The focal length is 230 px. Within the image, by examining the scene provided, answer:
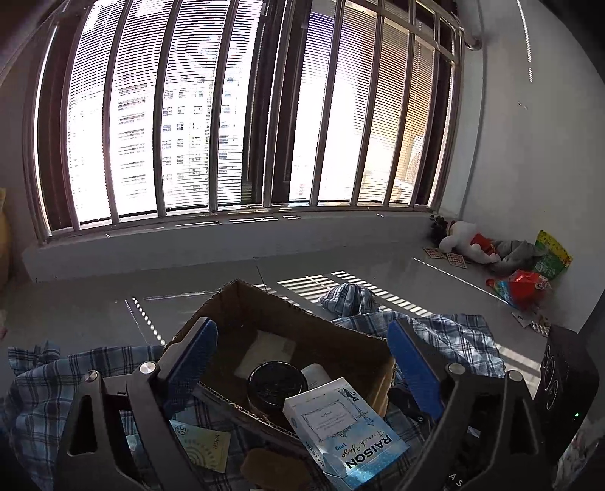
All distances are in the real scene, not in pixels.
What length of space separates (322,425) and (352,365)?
0.135 meters

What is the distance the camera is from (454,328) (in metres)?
0.355

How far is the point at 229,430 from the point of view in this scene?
0.647ft

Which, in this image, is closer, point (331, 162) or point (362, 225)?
point (331, 162)

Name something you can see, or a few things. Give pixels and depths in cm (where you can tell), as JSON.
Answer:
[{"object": "flat packet", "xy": [200, 446]}, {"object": "pale blue box", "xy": [346, 434], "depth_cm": 12.2}]

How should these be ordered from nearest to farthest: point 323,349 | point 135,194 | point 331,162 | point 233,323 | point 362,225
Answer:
point 323,349
point 233,323
point 135,194
point 331,162
point 362,225

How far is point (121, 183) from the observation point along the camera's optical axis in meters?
0.358

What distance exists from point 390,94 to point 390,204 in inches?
12.96

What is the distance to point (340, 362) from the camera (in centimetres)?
26.0

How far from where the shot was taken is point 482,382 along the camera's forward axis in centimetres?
5.5

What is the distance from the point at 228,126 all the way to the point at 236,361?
418mm

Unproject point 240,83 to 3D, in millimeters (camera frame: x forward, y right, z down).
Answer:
(354, -123, -340)

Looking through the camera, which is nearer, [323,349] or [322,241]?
[323,349]

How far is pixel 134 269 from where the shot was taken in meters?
0.408

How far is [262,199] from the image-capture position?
50.6 cm

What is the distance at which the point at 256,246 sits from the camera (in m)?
0.502

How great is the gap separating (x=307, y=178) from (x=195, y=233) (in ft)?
0.921

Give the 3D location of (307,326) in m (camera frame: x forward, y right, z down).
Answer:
(0.260, 0.005, 0.082)
